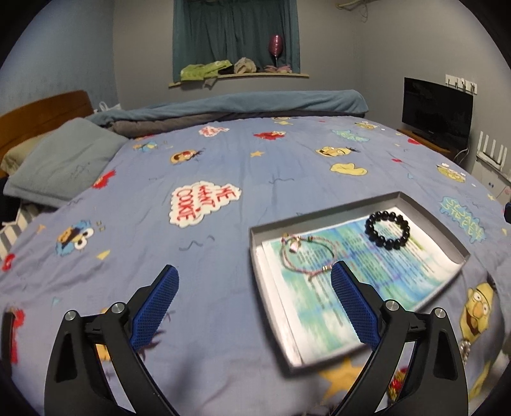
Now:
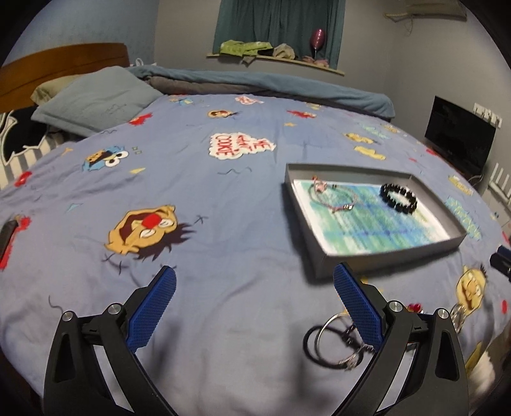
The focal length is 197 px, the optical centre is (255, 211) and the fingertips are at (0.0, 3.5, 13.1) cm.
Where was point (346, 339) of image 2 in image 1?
out of view
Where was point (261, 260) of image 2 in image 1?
[230, 363]
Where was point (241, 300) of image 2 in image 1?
[217, 404]
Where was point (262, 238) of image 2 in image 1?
[230, 335]
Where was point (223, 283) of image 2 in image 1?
[196, 392]
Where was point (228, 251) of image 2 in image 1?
[196, 358]
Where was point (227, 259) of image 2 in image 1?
[196, 367]
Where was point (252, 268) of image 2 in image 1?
[223, 374]
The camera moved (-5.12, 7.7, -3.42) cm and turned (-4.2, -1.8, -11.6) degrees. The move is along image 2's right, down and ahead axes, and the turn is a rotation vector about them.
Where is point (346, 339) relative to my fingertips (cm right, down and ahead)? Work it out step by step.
In image 1: out of view, so can't triangulate
Depth by eye ≈ 13.6 cm
Right of the camera ≈ 8.2 cm
Down from the camera ≈ 11.6 cm
Offset = (right, down, depth) - fingertips = (8.2, 11.6, 13.6) - (0.0, 3.5, 13.1) = (8.2, 8.1, 0.5) cm
Between the fingers? no
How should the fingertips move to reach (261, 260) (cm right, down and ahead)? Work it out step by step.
In image 1: (230, 363)
Lens distortion: too large to triangulate
Depth by eye ≈ 18.9 cm
Right of the camera = (x - centre x) · depth / focal length = (261 - 255) · 18.9 / 197 = 0.6 cm
Down from the camera = (y - centre y) · depth / focal length = (260 - 211) · 18.9 / 197 = 4.7 cm
Offset = (right, down, depth) - fingertips = (0.6, 4.7, 18.9) - (0.0, 3.5, 13.1) = (0.6, 1.2, 5.8) cm
Between the fingers? no
